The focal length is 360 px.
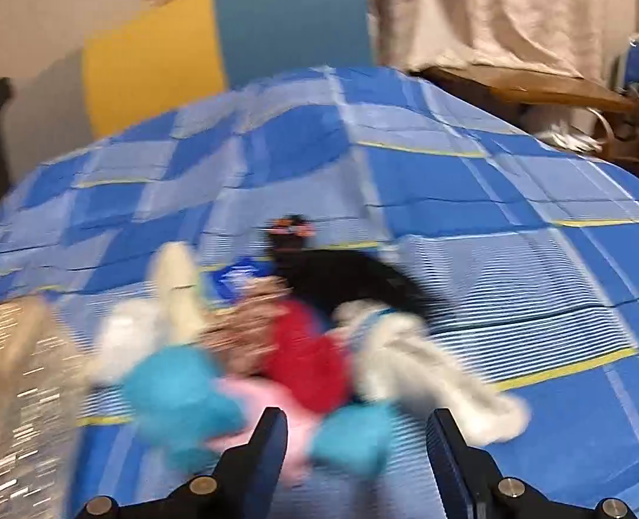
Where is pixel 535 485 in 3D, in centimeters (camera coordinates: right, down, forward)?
(11.6, 11.8, 14.2)

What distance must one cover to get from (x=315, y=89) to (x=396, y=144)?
0.237m

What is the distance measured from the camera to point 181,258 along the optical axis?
0.913 feet

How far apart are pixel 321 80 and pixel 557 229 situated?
1.607 feet

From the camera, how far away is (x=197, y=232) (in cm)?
39.1

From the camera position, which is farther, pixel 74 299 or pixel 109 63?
pixel 109 63

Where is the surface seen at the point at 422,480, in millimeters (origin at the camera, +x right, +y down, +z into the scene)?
(53, 115, 160)

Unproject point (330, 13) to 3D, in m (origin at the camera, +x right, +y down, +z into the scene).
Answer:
(0.010, -0.638, 0.779)

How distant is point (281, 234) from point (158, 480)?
0.212 meters

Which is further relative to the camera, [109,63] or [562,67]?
[562,67]

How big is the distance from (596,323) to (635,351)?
0.041m

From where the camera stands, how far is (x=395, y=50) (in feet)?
2.965

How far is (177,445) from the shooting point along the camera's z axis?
166 mm

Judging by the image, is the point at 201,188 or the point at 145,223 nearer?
the point at 145,223

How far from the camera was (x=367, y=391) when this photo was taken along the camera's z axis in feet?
0.569

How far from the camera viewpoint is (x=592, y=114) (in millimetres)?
781

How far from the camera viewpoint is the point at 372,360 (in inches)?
7.13

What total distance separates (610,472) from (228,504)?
0.688 ft

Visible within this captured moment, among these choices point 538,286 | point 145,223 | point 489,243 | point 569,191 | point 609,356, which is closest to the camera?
point 609,356

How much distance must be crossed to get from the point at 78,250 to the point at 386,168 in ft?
1.359

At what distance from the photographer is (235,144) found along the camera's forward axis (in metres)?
0.551

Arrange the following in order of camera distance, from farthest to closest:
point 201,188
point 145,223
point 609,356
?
point 201,188
point 145,223
point 609,356

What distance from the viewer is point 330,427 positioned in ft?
0.516
